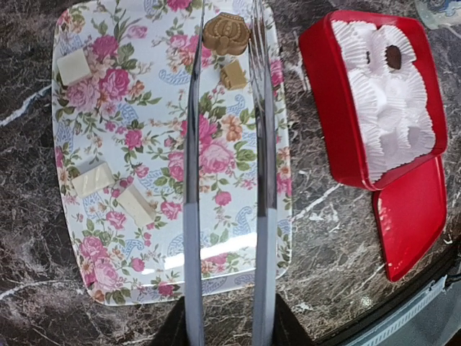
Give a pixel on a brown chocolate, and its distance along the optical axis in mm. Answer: (225, 32), 113mm
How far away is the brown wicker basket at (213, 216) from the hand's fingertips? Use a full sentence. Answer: I can't see the brown wicker basket here.
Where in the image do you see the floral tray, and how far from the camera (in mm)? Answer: (144, 108), 207mm
